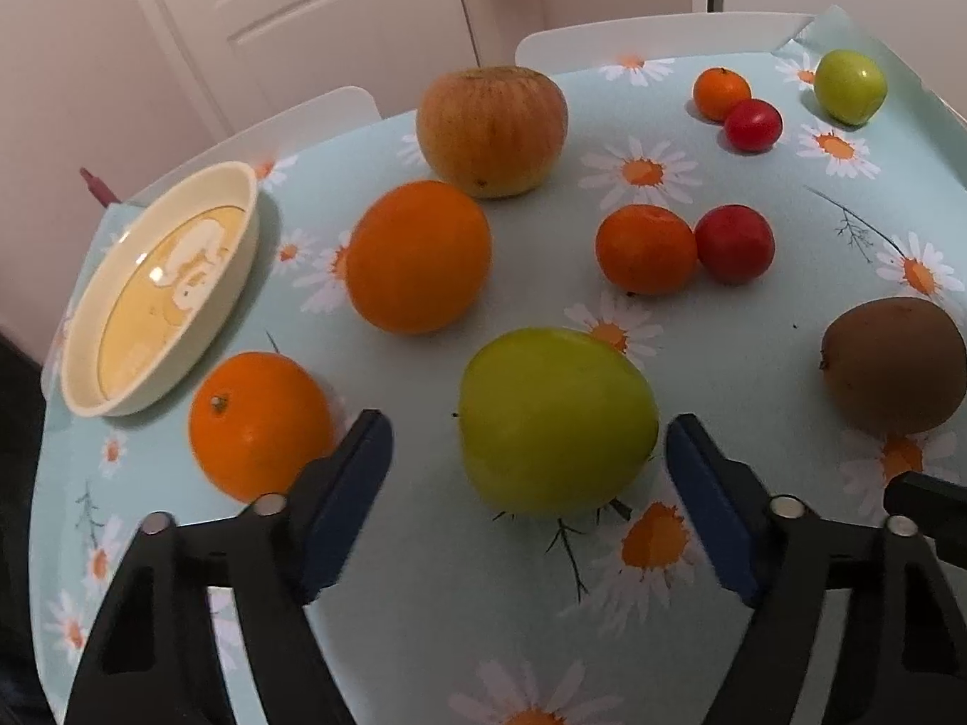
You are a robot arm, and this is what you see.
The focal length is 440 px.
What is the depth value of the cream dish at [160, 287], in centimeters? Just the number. 22.3
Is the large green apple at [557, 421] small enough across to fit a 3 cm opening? no
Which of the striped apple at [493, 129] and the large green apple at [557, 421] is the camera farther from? striped apple
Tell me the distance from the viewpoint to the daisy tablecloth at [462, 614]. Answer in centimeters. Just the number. 10.9
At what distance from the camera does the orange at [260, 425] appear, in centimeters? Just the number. 11.5
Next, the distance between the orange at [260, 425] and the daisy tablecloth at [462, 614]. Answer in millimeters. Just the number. 86
